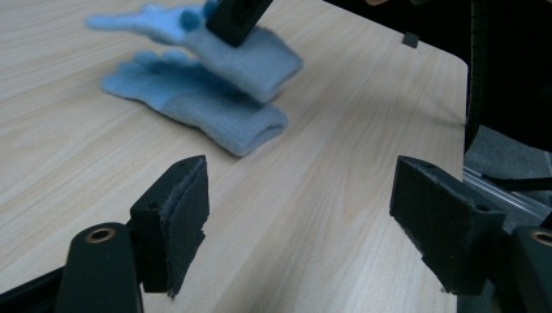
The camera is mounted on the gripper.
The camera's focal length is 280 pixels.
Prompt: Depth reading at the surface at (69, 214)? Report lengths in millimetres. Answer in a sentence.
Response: I'd say 138mm.

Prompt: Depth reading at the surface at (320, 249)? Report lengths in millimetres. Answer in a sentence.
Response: I'd say 153mm.

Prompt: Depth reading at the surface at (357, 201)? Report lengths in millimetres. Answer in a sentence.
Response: I'd say 181mm.

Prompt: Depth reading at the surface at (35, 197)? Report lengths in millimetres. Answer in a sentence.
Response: I'd say 141mm.

